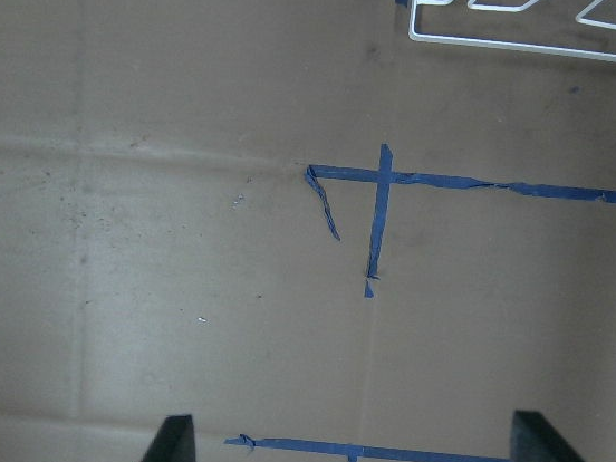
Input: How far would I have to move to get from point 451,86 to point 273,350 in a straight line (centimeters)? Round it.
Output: 26 cm
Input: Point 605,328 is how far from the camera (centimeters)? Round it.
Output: 44 cm
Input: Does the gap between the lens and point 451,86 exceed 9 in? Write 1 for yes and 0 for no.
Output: 1
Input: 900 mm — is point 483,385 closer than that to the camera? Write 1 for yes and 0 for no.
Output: 1
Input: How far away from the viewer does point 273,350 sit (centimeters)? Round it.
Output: 45 cm
